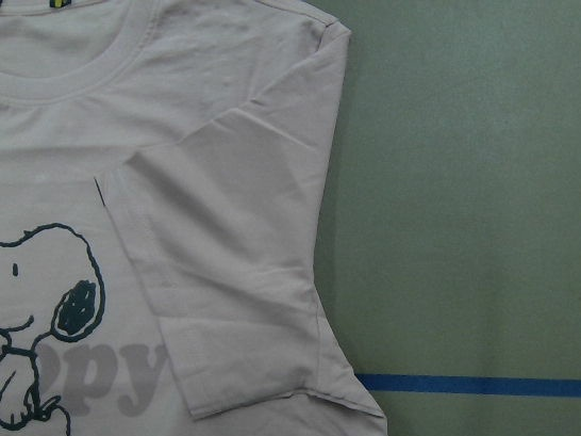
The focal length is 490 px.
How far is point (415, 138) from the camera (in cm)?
31.5
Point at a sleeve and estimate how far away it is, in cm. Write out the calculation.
Position in the image: (214, 210)
Endpoints: (108, 209), (316, 222)
Span in the image = sqrt((316 - 108)^2 + (222 - 209)^2) = 208 px
Real span ≈ 14.0 cm
Depth = focal length * real span / span in the image = 490 * 14.0 / 208 = 33.0 cm
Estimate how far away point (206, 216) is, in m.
0.321
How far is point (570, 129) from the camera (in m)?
0.306
